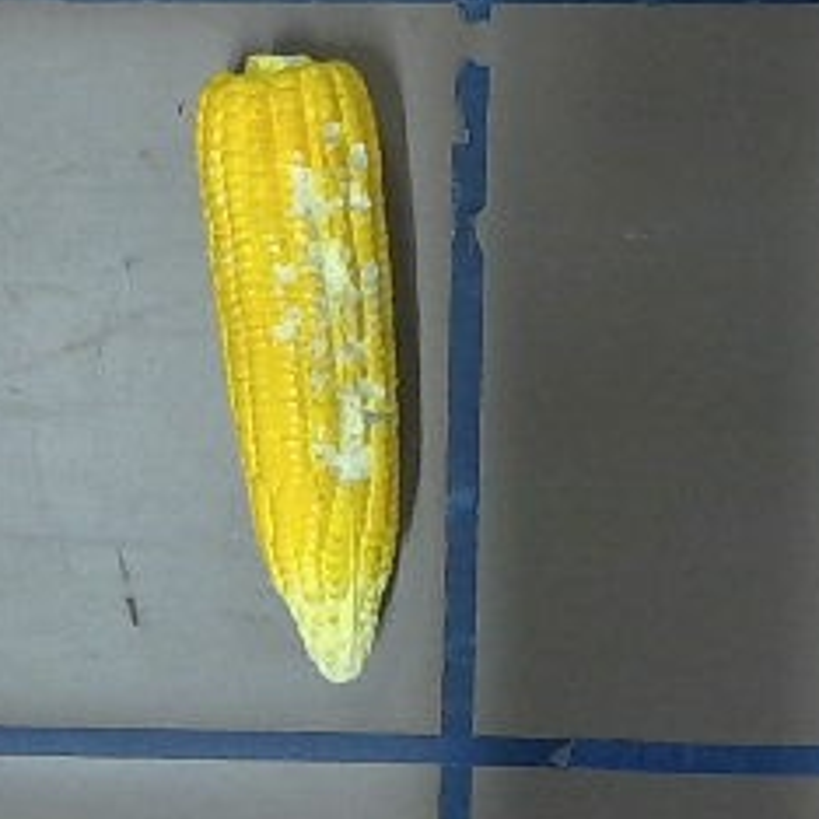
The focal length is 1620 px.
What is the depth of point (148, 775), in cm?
52.0
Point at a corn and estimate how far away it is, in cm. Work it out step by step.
Pixel: (285, 127)
Opposite edges: (278, 58), (347, 680)
Span in pixels = √((347 − 278)² + (680 − 58)²) = 626 px
True span ≈ 18.8 cm
Depth = focal length × true span ÷ span in pixels = 1620 × 18.8 ÷ 626 = 48.7 cm
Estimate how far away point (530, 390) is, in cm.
49.3
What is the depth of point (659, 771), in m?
0.512
